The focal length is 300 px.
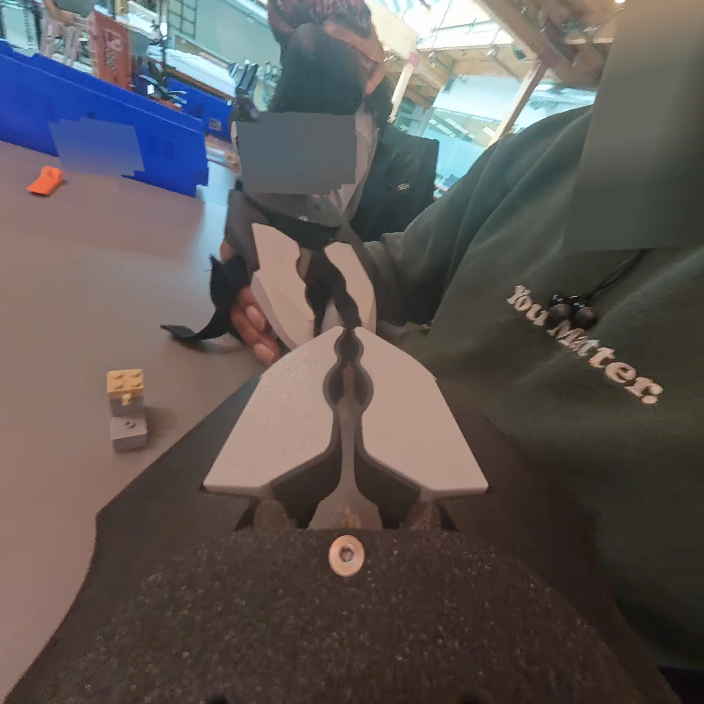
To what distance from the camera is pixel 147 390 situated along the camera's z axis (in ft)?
0.691

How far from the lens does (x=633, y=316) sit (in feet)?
0.621

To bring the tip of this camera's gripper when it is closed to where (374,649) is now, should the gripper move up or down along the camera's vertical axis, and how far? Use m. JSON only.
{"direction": "down", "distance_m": 0.049}

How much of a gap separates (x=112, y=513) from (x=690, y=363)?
1.033ft

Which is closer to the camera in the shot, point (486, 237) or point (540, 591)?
point (540, 591)

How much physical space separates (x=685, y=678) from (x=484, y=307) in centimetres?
27.3

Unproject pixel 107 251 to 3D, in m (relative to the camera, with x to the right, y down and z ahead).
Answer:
(-0.258, -0.106, 0.312)

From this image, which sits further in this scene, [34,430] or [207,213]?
[207,213]

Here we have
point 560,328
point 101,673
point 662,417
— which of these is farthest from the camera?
point 560,328

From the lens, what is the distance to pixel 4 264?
0.804ft

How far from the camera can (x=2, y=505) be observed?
139 millimetres

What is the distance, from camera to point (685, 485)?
0.155m

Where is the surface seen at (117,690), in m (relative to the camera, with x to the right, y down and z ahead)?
(-0.029, 0.041, 0.036)

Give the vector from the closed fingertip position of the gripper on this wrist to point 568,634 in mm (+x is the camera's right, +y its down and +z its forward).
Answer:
(32, 49, -102)

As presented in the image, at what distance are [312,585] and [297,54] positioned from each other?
0.702ft

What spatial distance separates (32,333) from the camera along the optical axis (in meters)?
0.209

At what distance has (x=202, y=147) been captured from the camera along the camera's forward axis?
18.71 inches

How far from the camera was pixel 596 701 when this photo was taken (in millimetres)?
36

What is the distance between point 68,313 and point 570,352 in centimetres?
38.3

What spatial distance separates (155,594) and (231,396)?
0.049 m

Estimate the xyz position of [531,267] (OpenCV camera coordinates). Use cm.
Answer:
(15.9, -7.5, 26.2)

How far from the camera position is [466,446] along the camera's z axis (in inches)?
2.89

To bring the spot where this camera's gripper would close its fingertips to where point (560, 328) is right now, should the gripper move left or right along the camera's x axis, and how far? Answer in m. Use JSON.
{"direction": "right", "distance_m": 0.160}

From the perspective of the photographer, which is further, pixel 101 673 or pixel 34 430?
pixel 34 430

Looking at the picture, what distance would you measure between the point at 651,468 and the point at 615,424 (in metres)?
0.026

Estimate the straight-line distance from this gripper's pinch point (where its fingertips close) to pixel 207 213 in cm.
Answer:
46.9

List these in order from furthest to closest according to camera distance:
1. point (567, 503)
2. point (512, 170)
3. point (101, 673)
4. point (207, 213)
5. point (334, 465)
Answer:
point (207, 213)
point (512, 170)
point (567, 503)
point (334, 465)
point (101, 673)
